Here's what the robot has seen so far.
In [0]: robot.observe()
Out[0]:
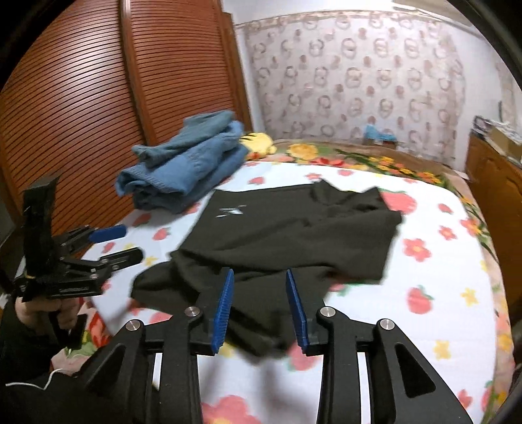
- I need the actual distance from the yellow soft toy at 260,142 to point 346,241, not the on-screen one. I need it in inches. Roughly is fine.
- About 41in, straight-line.
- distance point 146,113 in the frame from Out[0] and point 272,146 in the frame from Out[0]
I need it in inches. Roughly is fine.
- It comes to 32in.
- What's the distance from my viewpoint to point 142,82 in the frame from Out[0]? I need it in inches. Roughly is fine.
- 26in.
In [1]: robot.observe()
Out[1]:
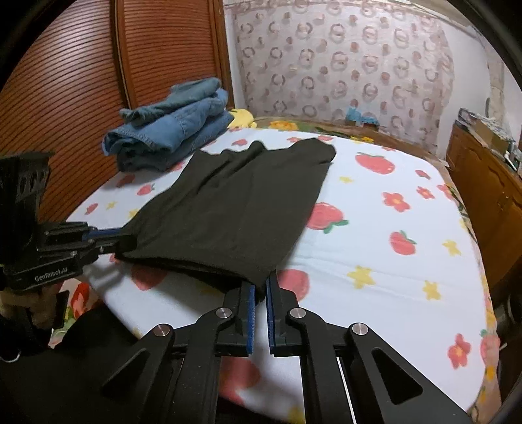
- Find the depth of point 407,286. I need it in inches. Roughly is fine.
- Depth: 5in.
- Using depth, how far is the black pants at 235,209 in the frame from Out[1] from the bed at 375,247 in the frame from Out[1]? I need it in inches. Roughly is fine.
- Best guess: 6in.
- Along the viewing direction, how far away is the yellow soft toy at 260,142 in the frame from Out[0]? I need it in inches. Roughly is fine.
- That's 45in.
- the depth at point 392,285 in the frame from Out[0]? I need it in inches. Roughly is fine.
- Somewhere near 8in.
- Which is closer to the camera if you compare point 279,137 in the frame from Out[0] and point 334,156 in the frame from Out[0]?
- point 334,156 in the frame from Out[0]
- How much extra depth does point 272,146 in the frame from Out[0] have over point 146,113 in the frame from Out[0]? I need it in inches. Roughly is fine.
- Around 21in deeper.
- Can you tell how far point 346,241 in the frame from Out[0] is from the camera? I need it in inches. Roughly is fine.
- 10in.
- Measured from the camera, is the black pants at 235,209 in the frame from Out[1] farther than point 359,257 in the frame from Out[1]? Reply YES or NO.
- YES
